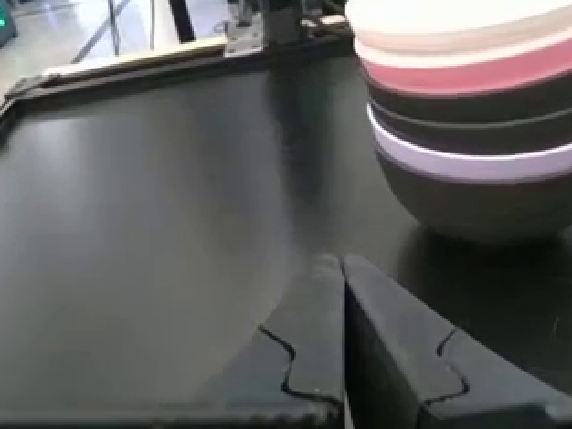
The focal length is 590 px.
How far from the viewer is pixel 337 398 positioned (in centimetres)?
6.2

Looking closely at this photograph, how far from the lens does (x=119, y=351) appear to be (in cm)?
36.5

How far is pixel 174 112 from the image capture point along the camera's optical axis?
2.175ft

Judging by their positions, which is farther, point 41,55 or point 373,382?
point 41,55

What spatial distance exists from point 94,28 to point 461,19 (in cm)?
439.3

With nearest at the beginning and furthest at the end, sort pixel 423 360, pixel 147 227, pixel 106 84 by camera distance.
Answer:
pixel 423 360, pixel 147 227, pixel 106 84

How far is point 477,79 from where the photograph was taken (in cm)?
27.6

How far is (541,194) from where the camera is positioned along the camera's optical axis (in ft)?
1.004

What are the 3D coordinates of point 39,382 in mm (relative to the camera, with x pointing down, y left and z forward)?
(100, 147, 357)

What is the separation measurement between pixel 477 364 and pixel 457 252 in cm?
32.5

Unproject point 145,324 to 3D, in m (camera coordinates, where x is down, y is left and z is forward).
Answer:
(0.070, 0.090, 0.381)

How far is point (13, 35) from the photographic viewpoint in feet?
14.675

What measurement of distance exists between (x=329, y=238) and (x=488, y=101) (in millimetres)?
168

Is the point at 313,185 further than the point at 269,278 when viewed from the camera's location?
Yes

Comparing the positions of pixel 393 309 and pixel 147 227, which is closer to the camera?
pixel 393 309

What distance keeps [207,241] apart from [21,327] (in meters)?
0.139

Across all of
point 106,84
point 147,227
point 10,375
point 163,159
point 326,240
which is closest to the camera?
point 10,375

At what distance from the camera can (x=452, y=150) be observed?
30.3cm

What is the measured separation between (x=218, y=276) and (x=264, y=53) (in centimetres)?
41.1

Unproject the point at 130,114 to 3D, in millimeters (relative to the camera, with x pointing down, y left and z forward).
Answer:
(-117, 181, 682)

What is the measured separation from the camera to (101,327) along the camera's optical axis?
386 millimetres

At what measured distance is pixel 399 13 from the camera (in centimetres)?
31.2

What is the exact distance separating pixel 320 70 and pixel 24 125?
36.6 cm
